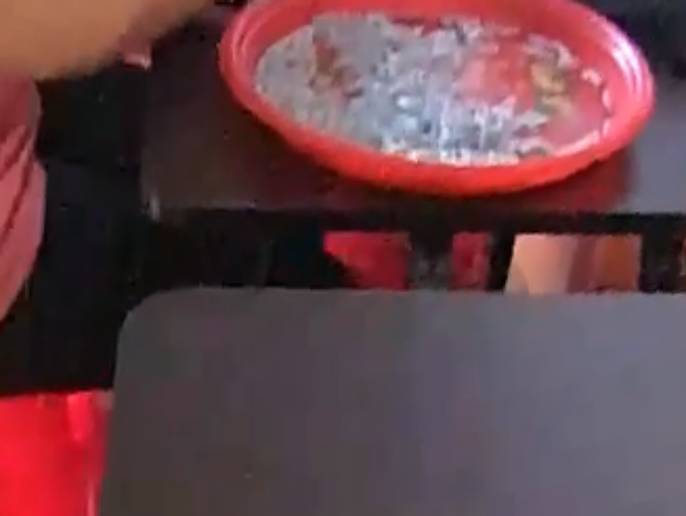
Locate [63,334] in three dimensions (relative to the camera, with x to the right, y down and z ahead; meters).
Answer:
(-0.193, 0.053, 0.844)

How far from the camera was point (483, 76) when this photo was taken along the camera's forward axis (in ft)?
2.434

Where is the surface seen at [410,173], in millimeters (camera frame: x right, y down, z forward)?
(35, -44, 621)

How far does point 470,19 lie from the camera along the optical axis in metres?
0.791

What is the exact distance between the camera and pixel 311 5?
2.597 ft

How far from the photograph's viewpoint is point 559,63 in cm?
74.3

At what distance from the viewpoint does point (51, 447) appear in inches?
38.83

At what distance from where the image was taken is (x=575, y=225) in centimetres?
63.1

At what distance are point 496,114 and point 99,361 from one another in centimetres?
35.1

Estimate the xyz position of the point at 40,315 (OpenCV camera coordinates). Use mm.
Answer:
(-208, 40, 842)

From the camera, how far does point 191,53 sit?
27.95 inches

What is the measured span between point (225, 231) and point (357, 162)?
20.1 centimetres

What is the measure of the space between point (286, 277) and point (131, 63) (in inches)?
7.16

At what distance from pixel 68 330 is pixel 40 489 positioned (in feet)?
0.823

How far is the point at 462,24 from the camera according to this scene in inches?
31.08

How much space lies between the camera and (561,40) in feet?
2.580
